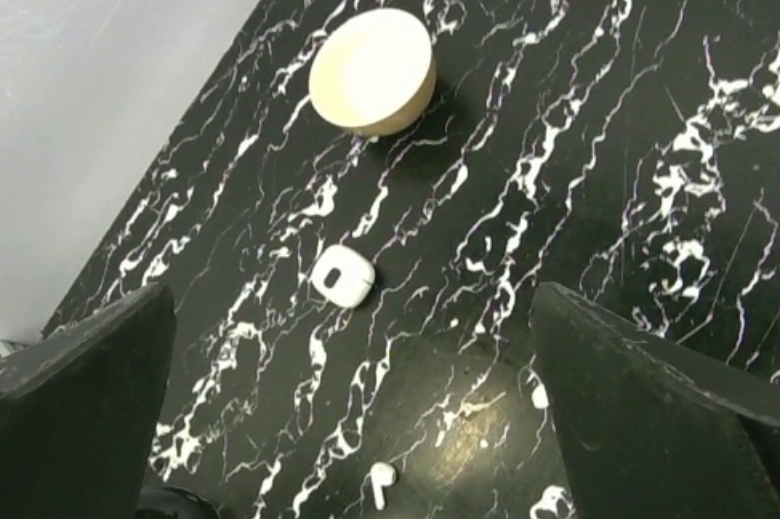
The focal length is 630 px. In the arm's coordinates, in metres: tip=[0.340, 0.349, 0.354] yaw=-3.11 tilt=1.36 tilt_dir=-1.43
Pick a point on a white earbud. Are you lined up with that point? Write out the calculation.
White earbud: pixel (383, 473)
Going straight down, the gripper lands at: (585, 437)
Gap right in the image ~ -0.147 m
Gap up in the image ~ -0.016 m
Image right, in the arm's axes = (cos(yaw), sin(yaw)) = (cos(-3.11), sin(-3.11)) = (-1.000, -0.032)
Image up, in the arm's axes = (-sin(yaw), cos(yaw)) = (0.032, -1.000)
Move = gap right * image right + gap up * image up = -0.147 * (-1.000, -0.032) + (-0.016) * (0.032, -1.000) = (0.146, 0.021) m
Goal = tip + move = (0.340, 0.349) + (0.146, 0.021) = (0.486, 0.370) m
Length of the move = sqrt(0.146**2 + 0.021**2) = 0.148 m
Lined up (within 0.02 m)? 0.148 >= 0.02, so no
